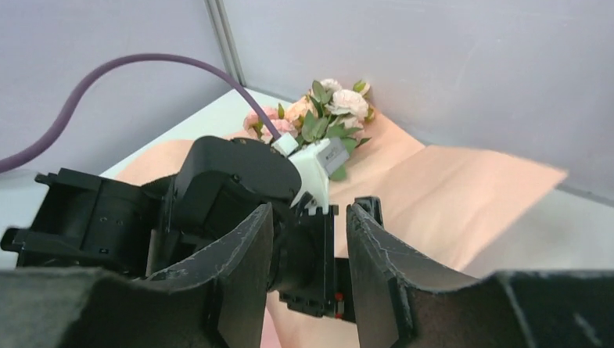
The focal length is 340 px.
Q: How far into the scene is the spot at pixel (388, 23), counting from the camera?
A: 0.557 m.
Q: Compute the depth difference, the spot at pixel (191, 55) minus the spot at pixel (263, 239).
A: 0.675 m.
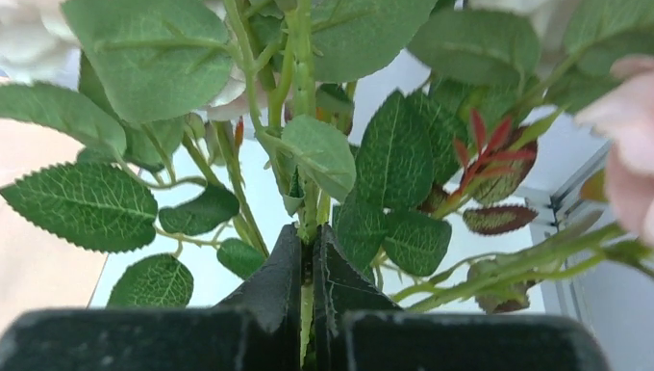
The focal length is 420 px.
Q: How far into the scene is the spot at pixel (634, 227), counting from the camera?
A: 0.075 m.
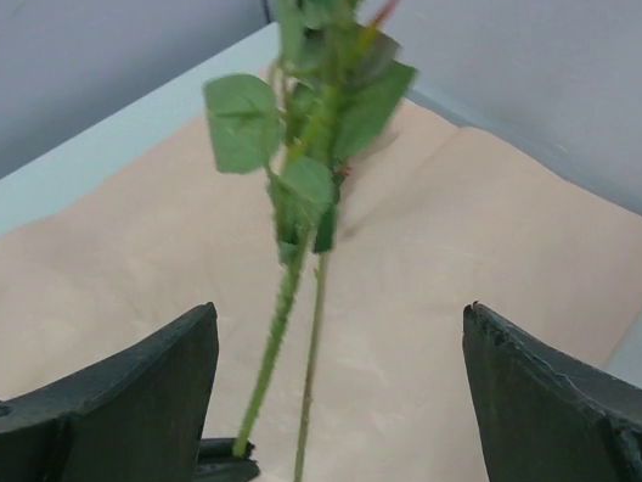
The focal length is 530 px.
Q: How far into the scene is the spot at pixel (178, 292), counting from the camera?
A: 0.514 m.
